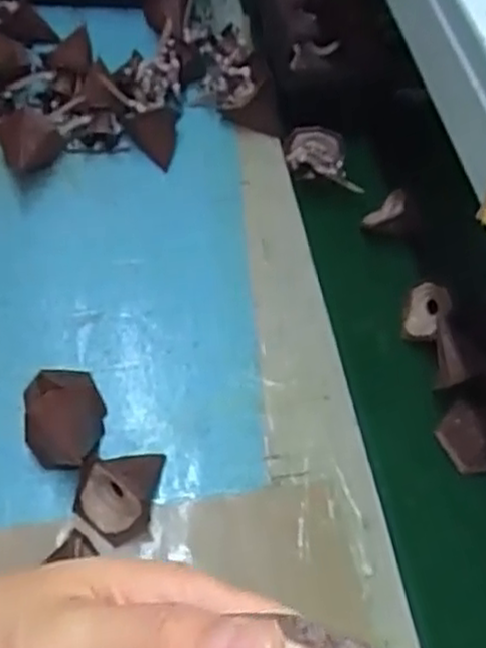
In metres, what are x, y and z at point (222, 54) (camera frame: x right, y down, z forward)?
(-0.024, -0.317, 0.853)

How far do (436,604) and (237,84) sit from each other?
57.0 centimetres

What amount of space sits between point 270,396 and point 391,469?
0.405ft

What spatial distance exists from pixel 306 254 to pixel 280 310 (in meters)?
0.075

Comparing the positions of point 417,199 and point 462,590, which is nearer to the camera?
point 462,590

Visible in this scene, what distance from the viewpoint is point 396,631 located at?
0.557 metres

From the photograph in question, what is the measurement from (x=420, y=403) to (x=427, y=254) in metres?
0.159

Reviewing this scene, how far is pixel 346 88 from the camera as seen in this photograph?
0.784 m

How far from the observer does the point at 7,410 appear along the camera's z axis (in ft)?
2.072

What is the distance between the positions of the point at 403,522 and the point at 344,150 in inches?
15.39

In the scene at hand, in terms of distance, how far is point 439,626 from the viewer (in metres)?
0.596

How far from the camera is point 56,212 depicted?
0.767 metres

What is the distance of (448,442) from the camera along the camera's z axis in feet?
2.128

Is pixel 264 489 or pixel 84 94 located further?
pixel 84 94

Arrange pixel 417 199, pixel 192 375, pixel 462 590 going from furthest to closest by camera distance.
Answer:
pixel 417 199
pixel 192 375
pixel 462 590

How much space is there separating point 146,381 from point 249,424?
99 mm

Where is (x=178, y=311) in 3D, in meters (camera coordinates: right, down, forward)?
(-0.061, -0.013, 0.705)

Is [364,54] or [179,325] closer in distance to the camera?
[179,325]

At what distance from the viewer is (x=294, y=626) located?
8.56 inches

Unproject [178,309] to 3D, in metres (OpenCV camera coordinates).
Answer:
(-0.061, -0.014, 0.706)

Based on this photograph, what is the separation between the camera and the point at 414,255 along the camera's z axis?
0.739 m

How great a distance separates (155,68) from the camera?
0.825 m

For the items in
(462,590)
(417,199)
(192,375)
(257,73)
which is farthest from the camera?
(257,73)
